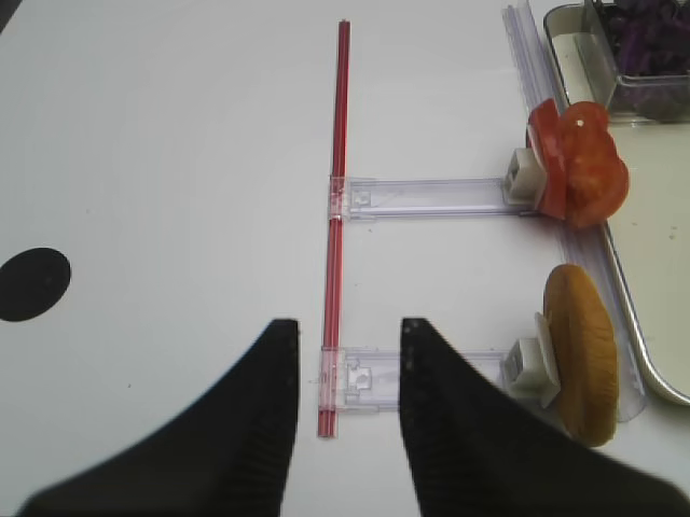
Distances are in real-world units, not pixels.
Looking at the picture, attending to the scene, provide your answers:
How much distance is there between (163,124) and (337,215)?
0.169 meters

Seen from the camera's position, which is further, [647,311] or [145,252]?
[145,252]

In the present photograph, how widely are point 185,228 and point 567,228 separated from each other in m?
0.259

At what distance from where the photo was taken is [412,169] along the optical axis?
387 millimetres

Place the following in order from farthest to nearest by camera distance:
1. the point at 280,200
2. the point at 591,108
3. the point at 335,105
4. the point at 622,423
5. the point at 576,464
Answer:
the point at 335,105, the point at 280,200, the point at 591,108, the point at 622,423, the point at 576,464

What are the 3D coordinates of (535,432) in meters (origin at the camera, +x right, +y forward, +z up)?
(0.026, 0.073, -0.027)

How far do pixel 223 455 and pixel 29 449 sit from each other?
0.988 feet

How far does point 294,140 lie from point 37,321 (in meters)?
0.213

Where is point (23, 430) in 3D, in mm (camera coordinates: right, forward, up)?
(-185, 305, -113)

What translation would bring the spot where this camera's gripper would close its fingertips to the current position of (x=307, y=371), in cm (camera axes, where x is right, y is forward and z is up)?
(-2.3, 18.3, -5.1)

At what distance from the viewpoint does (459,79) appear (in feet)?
1.426

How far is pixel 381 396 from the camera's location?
0.302 m

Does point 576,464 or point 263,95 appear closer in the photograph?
point 576,464

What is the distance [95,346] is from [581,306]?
0.277 meters

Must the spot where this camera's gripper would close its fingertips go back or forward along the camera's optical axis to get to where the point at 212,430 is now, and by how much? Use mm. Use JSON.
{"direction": "back", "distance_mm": 49}

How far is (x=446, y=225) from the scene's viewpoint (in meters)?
0.360

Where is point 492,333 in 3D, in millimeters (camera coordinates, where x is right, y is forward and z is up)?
(88, 319, -60)

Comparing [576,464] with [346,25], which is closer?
[576,464]

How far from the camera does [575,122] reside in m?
0.322

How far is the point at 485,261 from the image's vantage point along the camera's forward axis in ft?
1.131

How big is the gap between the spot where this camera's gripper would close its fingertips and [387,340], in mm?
204

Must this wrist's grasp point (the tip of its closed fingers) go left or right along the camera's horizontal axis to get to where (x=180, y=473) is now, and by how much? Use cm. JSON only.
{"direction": "left", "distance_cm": 2.0}

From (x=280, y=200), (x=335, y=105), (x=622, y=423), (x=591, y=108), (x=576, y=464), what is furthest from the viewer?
(x=335, y=105)

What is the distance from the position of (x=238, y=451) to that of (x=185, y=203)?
0.334 m

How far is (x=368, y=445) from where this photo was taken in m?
0.291

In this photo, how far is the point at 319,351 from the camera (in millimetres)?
317

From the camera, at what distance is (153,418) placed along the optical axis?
0.303 m
